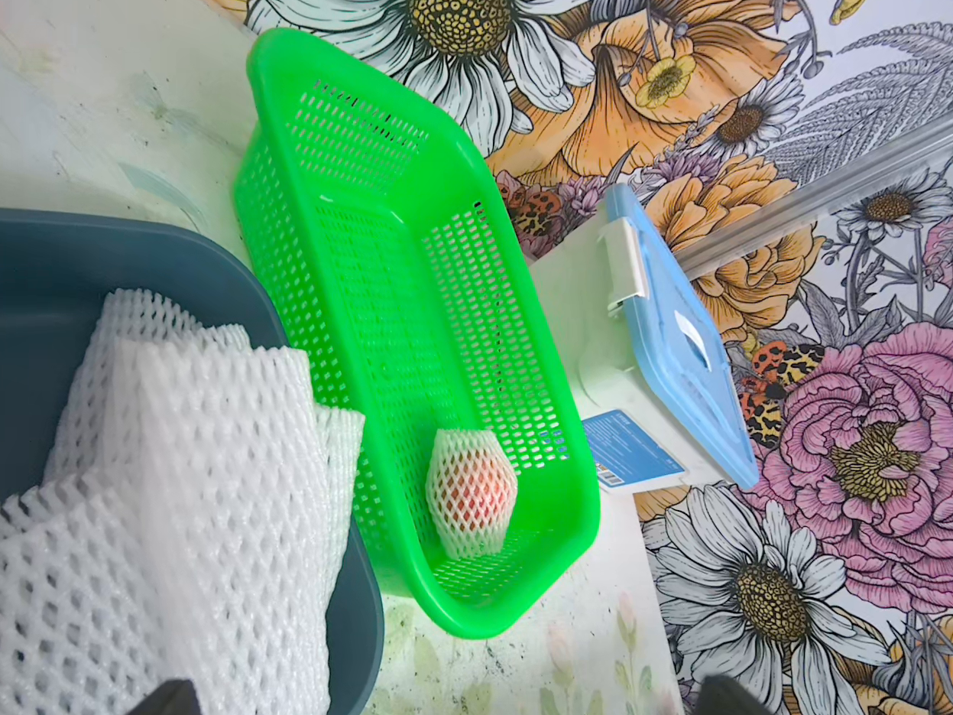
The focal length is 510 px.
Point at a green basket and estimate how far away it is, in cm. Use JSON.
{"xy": [374, 221], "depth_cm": 49.1}
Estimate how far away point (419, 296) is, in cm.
50.6
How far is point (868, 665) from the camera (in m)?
0.654
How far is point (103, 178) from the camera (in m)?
0.305
